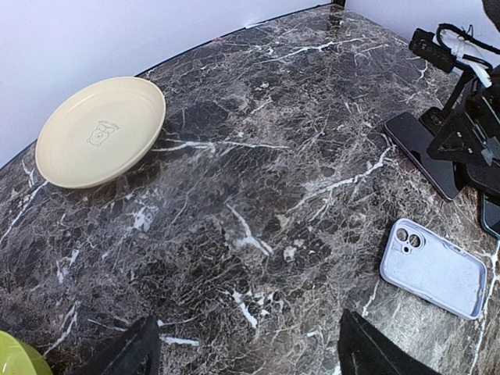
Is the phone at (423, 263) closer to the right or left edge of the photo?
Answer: Right.
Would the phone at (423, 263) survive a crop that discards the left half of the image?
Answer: Yes.
